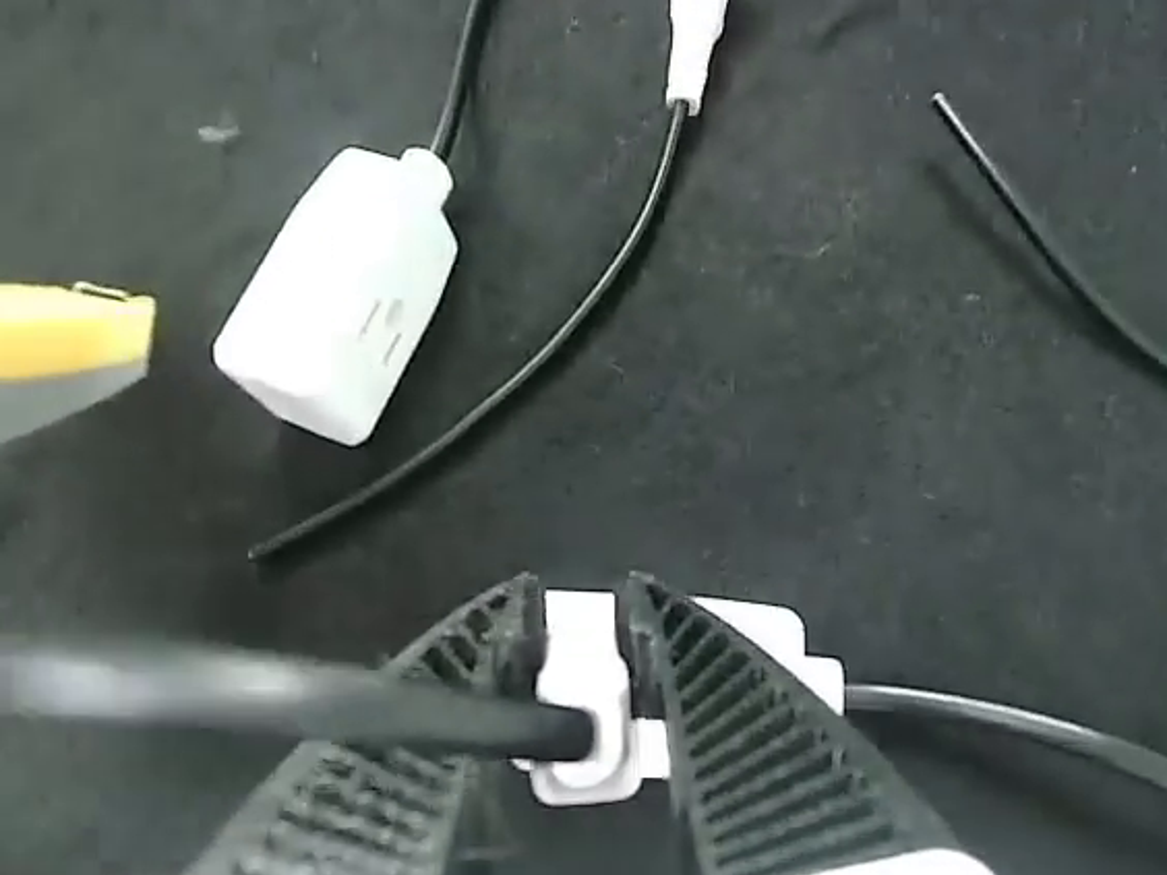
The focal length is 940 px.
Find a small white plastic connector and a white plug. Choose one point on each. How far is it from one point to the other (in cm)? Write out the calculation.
Small white plastic connector: pixel (687, 46), depth ~ 19.2 cm
White plug: pixel (323, 329), depth ~ 16.2 cm
Gap in the image plane ~ 8.9 cm
Depth gap = 19.2 - 16.2 = 3.0 cm
Straight-line distance = sqrt(gap in the image plane**2 + depth gap**2) = sqrt(8.9**2 + 3.0**2) = 9.4 cm
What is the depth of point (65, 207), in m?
0.199
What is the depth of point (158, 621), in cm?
17.7
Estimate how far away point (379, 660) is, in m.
0.174
